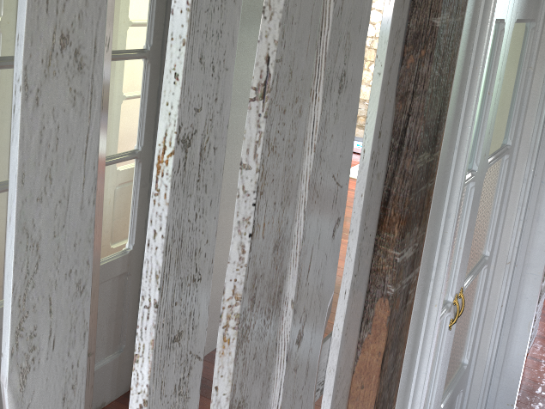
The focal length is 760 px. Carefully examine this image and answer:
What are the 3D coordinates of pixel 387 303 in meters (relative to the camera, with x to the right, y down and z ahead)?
(0.23, 0.19, 1.51)

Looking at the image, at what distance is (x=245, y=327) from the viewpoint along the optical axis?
1.03 meters

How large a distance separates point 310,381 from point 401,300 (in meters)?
0.33

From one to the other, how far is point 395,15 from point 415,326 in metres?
0.78

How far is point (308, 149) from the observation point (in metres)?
1.09

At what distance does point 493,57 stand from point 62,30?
1.73 meters

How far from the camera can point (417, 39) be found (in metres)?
1.36

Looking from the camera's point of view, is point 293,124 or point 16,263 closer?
point 16,263

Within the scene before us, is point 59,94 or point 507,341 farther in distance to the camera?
point 507,341

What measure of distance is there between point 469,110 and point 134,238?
209 centimetres

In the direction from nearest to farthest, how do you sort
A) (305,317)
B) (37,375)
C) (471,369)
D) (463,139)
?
(37,375) < (305,317) < (463,139) < (471,369)

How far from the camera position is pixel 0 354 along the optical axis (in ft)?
9.47

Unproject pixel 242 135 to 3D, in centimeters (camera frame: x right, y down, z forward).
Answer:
(-15, -35, 386)

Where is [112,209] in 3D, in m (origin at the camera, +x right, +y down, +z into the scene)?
(-0.98, 0.03, 4.69)

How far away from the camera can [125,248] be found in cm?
342

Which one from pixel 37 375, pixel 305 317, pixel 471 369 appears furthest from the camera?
pixel 471 369

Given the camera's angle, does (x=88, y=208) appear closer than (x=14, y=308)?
No

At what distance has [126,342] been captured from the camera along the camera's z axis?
3.59 metres

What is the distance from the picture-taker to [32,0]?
1.81ft

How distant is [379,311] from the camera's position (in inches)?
59.8

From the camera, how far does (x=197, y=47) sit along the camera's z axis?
2.48ft

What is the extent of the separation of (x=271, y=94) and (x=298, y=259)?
1.01ft

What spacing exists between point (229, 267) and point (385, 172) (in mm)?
532
